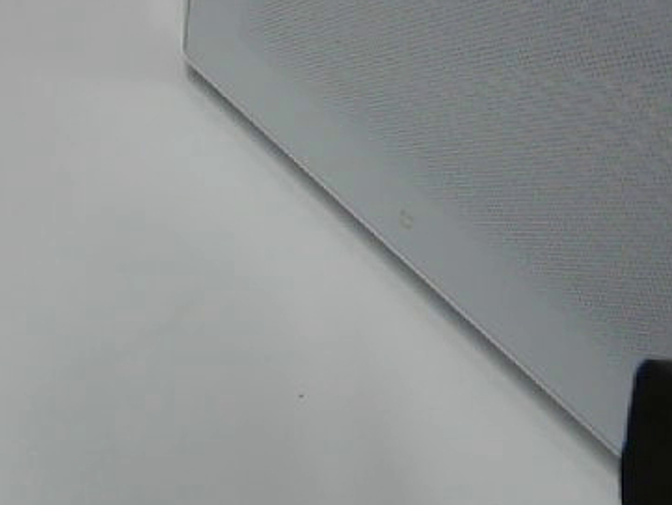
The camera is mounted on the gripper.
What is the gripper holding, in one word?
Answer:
Nothing
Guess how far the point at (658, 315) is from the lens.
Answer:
14.4 inches.
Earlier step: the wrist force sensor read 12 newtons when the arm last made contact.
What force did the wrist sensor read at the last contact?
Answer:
The wrist sensor read 12 newtons.
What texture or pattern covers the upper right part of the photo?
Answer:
A fine mesh-like dotted pattern
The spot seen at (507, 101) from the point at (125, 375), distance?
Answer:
Just about 8.0 inches.
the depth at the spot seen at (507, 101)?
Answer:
Maybe 14.5 inches.
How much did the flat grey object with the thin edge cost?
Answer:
Can't tell from the photo
